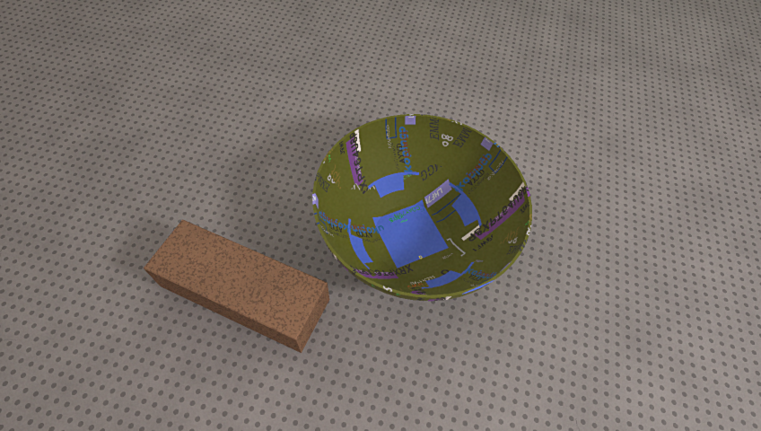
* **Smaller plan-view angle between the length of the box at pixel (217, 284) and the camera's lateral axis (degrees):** 24
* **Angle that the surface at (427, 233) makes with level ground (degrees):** 0
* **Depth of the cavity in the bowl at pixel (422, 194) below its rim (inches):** 2.6
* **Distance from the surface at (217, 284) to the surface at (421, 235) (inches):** 6.6
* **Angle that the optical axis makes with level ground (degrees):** 58
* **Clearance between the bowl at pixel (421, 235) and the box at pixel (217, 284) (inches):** 0.8
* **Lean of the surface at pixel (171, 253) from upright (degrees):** 90
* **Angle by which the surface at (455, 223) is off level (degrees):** 43
